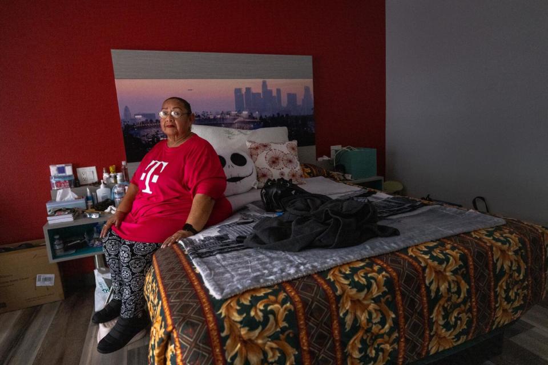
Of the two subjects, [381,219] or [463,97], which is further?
[463,97]

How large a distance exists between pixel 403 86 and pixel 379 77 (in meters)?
0.31

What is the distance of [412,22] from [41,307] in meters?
4.21

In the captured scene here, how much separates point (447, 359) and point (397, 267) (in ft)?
1.82

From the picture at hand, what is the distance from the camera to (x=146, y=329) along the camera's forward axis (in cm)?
198

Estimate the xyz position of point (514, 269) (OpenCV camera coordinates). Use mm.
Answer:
(1022, 370, 1386)

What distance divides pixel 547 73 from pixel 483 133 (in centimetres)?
64

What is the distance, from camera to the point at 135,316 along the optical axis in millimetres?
1688

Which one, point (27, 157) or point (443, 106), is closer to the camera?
point (27, 157)

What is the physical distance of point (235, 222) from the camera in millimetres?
1803

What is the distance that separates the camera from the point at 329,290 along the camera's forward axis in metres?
1.06

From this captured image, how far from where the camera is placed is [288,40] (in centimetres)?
320

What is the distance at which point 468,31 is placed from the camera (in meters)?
2.92

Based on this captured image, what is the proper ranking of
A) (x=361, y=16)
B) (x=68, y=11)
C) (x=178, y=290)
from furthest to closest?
(x=361, y=16) > (x=68, y=11) > (x=178, y=290)

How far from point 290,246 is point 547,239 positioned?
123cm

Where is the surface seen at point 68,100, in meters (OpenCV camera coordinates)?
(-1.57, -0.63, 2.49)

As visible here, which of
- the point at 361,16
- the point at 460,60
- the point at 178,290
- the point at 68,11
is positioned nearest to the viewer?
the point at 178,290

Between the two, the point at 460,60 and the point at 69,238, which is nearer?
the point at 69,238

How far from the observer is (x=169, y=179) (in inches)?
71.8

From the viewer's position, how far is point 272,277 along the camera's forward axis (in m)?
1.09

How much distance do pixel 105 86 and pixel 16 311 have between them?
1.76 meters

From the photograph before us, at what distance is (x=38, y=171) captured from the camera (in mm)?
2471

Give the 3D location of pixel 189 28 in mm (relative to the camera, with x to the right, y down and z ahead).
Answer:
(-722, -1315, 2777)
